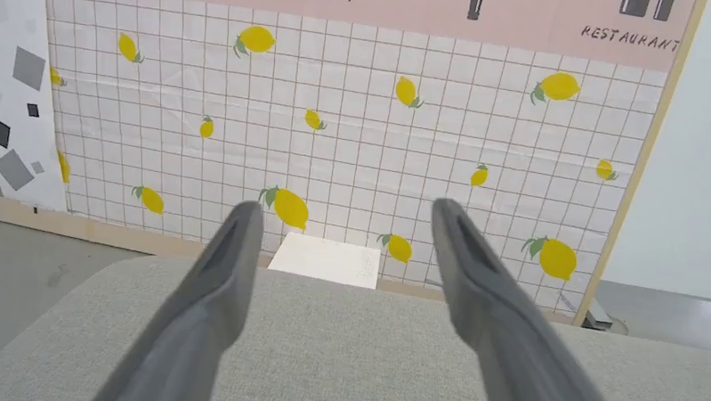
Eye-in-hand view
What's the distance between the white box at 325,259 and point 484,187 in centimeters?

37.0 cm

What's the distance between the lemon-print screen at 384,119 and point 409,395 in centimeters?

63.9 cm

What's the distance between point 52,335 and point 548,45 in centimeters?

87.1 cm

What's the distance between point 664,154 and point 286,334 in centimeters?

106.0 cm

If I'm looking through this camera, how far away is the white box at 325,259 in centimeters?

94.0 cm

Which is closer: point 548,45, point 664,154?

point 548,45

